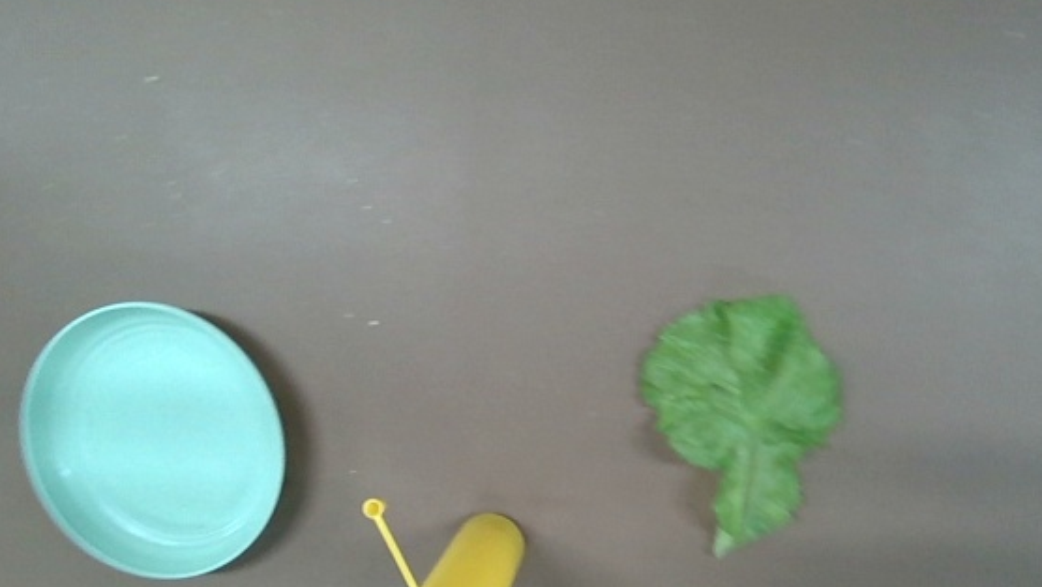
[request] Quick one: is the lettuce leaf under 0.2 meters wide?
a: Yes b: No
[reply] a: Yes
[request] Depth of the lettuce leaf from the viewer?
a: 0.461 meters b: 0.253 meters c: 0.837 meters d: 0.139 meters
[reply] a: 0.461 meters
